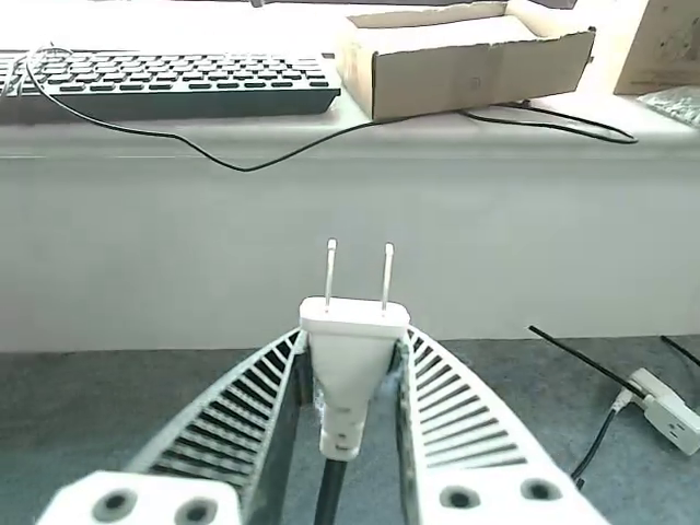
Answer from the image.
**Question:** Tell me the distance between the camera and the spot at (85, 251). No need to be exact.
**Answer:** 46 centimetres

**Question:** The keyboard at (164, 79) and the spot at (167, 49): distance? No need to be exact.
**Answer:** 8 centimetres

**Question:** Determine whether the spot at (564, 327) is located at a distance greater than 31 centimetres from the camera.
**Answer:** Yes

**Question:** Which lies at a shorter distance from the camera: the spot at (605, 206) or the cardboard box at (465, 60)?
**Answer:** The cardboard box at (465, 60)

